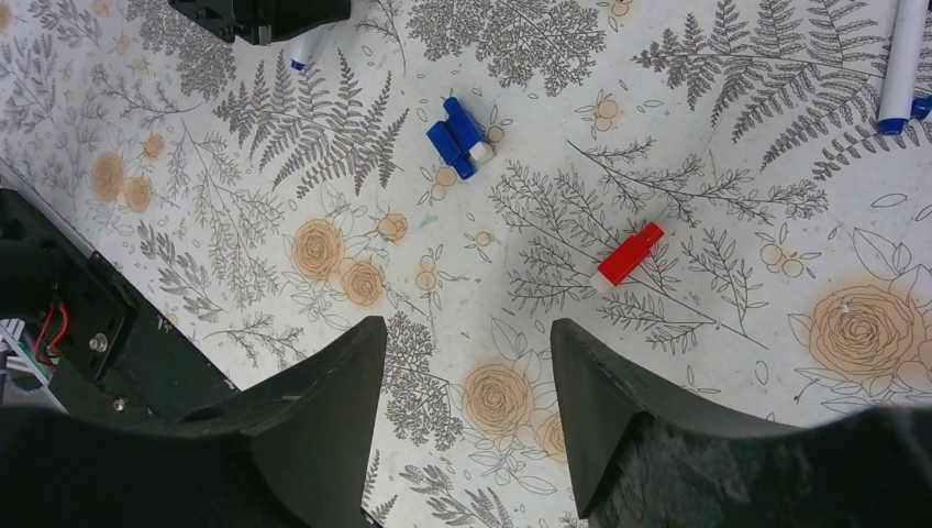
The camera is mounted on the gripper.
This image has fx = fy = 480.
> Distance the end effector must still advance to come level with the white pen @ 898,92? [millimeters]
roughly 101 mm
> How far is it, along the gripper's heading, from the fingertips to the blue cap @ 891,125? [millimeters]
roughly 91 mm
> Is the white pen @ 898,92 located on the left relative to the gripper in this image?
no
